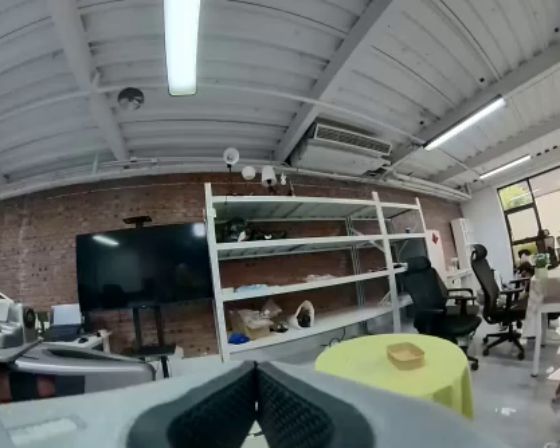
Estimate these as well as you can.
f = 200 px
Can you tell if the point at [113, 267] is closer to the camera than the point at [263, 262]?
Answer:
Yep
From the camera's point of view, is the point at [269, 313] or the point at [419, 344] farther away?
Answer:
The point at [269, 313]
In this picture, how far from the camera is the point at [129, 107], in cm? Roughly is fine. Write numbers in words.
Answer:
One hundred twenty-four centimetres
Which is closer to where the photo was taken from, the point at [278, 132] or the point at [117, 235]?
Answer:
The point at [117, 235]
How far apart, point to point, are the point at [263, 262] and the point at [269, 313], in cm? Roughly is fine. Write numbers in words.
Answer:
Seventy-nine centimetres
